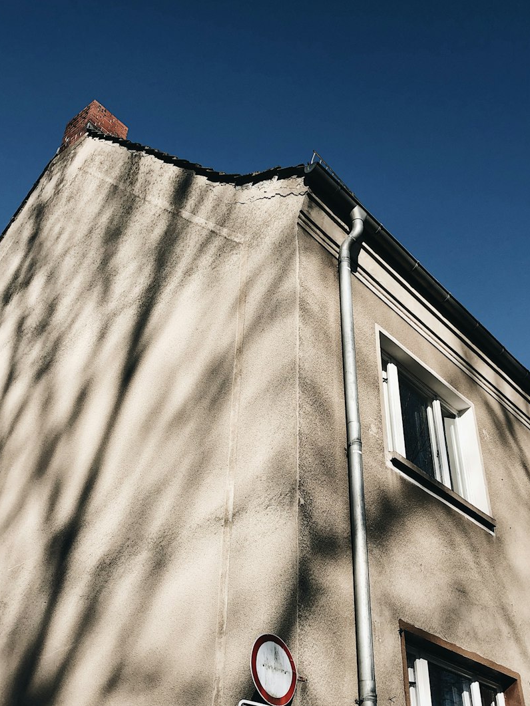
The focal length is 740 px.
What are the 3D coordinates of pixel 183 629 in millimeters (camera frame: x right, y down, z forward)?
(-512, 1733, 4625)

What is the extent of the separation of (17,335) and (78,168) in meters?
2.37

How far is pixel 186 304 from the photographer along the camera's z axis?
6.48m

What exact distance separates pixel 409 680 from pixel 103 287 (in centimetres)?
497

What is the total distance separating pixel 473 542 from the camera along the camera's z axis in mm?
6056

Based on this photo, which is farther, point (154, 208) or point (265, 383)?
point (154, 208)

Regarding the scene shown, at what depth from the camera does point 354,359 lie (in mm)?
5475

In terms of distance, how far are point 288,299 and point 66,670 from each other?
3.16 metres

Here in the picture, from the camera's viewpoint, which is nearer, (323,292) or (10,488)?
(323,292)

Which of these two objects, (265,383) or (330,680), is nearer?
(330,680)

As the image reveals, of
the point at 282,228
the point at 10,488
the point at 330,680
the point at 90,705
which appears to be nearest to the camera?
the point at 330,680

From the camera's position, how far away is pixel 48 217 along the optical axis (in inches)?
398

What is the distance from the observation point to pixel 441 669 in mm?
5145

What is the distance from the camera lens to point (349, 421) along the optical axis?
519 cm

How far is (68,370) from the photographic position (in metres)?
7.70

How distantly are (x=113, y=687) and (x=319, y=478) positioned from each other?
6.41 ft

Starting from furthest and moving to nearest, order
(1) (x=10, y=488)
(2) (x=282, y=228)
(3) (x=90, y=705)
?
(1) (x=10, y=488) > (2) (x=282, y=228) > (3) (x=90, y=705)

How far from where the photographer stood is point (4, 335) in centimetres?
958

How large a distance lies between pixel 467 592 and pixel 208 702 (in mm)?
2358

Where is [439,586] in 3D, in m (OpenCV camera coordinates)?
(1.28, 1.71, 5.35)

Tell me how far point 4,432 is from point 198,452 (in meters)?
3.75

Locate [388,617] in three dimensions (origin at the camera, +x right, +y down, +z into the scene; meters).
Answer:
(0.79, 1.70, 4.70)

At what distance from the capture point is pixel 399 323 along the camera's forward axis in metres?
6.73
